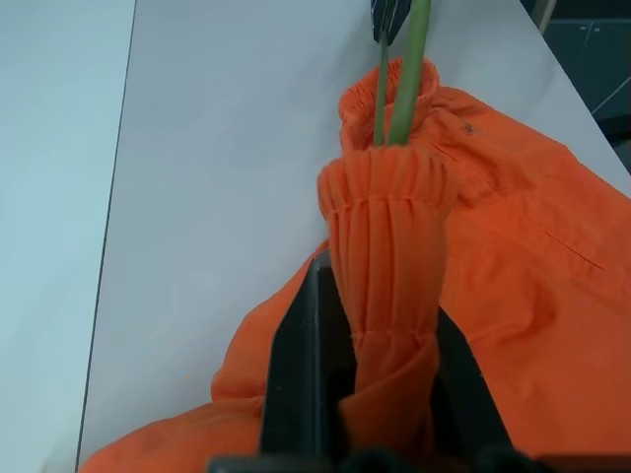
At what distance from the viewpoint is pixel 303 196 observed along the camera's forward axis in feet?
0.933

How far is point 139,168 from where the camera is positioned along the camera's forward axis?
1.099 ft

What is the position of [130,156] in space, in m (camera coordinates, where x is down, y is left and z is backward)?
(-0.072, 0.165, -0.344)

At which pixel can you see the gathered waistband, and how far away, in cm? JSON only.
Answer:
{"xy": [389, 247], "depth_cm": 6.1}

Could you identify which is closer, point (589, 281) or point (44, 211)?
point (589, 281)

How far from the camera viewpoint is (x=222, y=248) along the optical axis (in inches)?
11.01

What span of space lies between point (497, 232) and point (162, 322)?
220mm

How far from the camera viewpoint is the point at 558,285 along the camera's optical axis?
7.73 inches

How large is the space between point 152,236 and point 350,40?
243 mm

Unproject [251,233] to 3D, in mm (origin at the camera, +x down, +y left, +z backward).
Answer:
(-3, 46, -280)

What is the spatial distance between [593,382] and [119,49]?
50.2 cm

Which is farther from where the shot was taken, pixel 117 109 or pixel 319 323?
pixel 117 109

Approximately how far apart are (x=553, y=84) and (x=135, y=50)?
1.326 feet

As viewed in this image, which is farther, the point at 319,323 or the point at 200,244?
the point at 200,244

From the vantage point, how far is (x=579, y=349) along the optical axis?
0.181 metres

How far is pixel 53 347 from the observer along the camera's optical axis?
274 mm

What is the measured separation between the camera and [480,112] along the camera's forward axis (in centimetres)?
24.1

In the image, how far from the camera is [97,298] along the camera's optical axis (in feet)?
0.934
